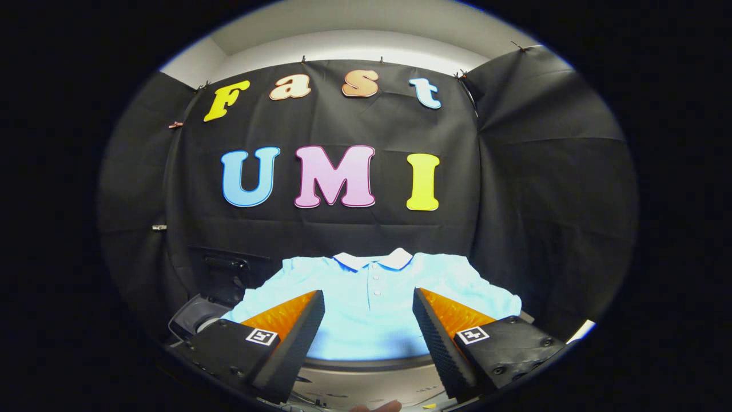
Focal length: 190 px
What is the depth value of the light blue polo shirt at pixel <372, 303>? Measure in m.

0.228

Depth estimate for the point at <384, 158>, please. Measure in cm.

81.6

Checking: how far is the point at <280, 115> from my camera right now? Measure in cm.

72.1

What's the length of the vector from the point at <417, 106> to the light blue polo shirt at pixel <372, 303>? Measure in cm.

100.7

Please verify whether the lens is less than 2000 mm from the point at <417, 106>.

yep

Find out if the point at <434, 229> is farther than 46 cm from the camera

yep

